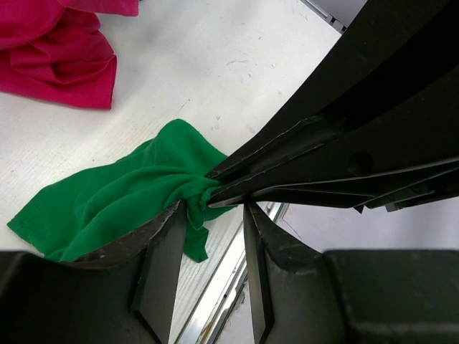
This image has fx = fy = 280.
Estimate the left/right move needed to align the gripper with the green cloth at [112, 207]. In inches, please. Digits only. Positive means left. 2.6
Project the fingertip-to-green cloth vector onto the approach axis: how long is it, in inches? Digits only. 0.5
